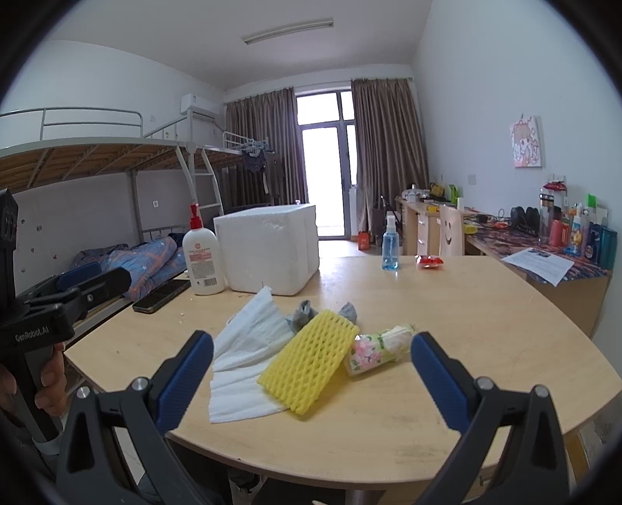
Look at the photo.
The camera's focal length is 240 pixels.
Could you check if the spot at pixel [261, 159] is closer to the camera than 1 m? Answer yes or no. no
Next, the distance between the spot at pixel [495, 356] and the spot at pixel [266, 200]. Use m. 4.04
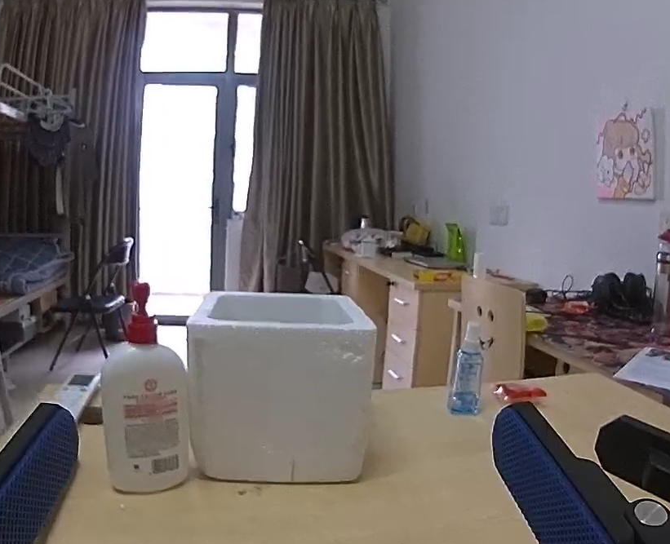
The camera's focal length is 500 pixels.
Could you check if the spot at pixel [547, 296] is closer to the camera than 0.65 m? Answer yes or no. no
Next, the distance between the spot at pixel [645, 100] and the spot at pixel [585, 203]. Use m. 0.48
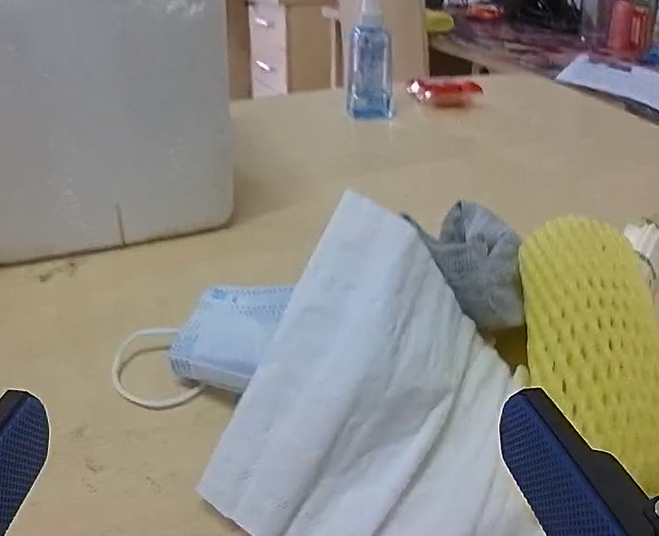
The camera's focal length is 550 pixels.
Could you check if the spot at pixel [418, 12] is closer to the camera than 2.2 m? Answer yes or no. yes
Next, the distance between the spot at pixel [634, 331] and the spot at pixel [418, 12]. Use m. 0.91
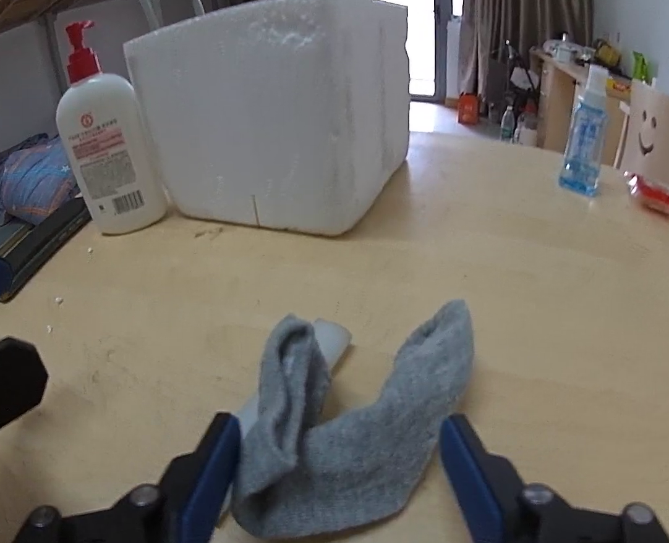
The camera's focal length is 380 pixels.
Could you check if the spot at pixel [403, 427] is closer to the camera than 0.2 m? Answer yes or no. yes
Next, the distance between the spot at pixel [124, 72] and the spot at pixel [65, 271]. Use m. 2.90
